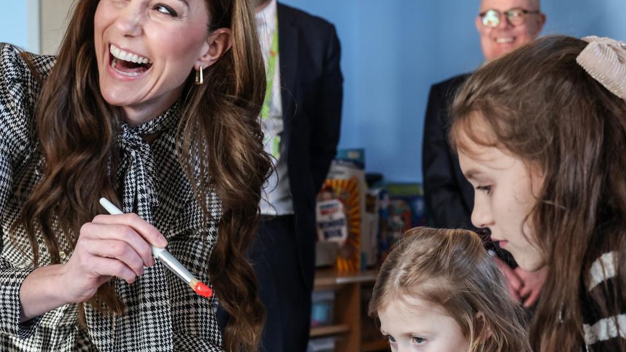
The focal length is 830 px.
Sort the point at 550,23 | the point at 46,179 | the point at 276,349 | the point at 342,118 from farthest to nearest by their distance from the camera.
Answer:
the point at 342,118 → the point at 550,23 → the point at 276,349 → the point at 46,179

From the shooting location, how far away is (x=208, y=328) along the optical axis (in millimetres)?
1353

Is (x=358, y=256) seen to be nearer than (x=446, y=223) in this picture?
No

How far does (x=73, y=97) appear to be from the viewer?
4.15ft

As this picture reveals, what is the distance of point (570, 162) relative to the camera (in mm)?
866

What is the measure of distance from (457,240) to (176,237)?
461 millimetres

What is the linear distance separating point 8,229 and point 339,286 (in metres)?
2.09

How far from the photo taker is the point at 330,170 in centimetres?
328

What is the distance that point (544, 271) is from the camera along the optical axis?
1054 millimetres

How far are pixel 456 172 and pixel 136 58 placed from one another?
1.61 meters

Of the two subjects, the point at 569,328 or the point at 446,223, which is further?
the point at 446,223

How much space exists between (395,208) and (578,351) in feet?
8.62

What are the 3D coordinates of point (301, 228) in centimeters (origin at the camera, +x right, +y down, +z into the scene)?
(-3, 16, 247)

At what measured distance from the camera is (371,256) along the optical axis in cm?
339

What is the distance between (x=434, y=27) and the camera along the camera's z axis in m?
3.57

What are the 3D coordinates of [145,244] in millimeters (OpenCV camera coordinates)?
(-205, 83, 1011)

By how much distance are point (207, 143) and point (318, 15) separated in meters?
2.58

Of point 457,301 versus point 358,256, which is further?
point 358,256

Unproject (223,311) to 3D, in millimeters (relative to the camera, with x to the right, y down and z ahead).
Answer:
(-231, 347, 2138)

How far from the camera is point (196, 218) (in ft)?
4.42

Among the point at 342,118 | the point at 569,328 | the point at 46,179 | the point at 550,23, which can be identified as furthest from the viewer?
the point at 342,118

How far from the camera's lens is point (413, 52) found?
3.68 metres

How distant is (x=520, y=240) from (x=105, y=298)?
0.62 meters
